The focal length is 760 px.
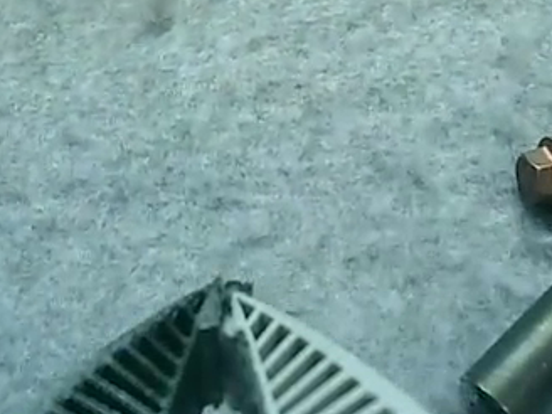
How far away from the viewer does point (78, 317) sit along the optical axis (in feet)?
0.694

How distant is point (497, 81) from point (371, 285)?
78 mm

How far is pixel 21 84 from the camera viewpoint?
0.855 ft

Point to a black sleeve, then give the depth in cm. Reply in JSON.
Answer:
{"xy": [539, 354], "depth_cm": 17.4}

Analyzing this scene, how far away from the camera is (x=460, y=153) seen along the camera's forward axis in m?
0.220

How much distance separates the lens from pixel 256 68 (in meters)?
0.248

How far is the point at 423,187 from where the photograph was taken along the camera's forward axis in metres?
0.216

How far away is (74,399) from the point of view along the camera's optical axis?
0.326 ft

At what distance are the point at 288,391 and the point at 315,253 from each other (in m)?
0.108

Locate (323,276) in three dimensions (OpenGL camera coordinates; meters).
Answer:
(0.013, -0.019, -0.207)

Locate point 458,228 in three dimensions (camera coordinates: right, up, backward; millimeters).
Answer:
(50, -6, -208)

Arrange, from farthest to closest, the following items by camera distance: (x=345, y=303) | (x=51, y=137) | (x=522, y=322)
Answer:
(x=51, y=137) → (x=345, y=303) → (x=522, y=322)

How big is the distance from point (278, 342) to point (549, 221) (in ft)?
0.388

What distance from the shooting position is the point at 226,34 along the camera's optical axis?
0.258 meters

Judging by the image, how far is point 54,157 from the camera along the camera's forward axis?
0.242m

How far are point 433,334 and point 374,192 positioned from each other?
4.5cm

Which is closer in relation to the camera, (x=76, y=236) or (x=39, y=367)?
(x=39, y=367)

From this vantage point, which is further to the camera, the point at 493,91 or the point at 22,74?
the point at 22,74
